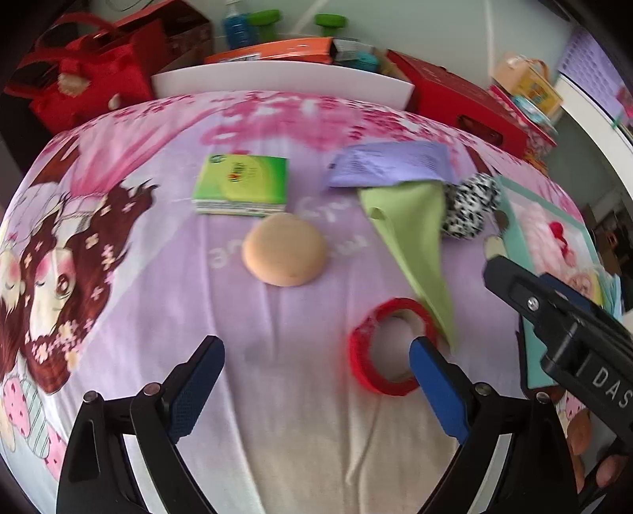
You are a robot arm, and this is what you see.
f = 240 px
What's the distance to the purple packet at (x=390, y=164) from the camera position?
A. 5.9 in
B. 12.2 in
A
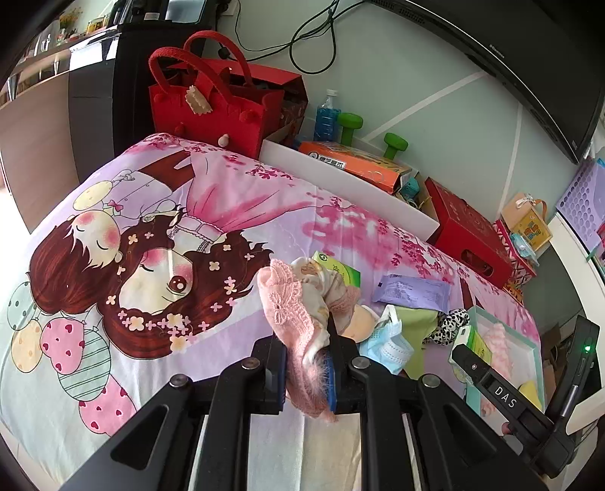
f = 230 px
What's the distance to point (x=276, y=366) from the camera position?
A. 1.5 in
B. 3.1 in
B
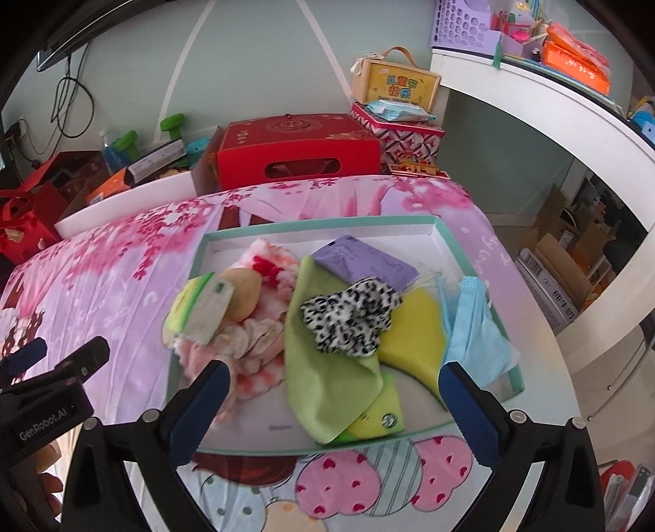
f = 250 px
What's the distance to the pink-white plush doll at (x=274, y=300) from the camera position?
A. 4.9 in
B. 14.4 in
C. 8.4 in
C
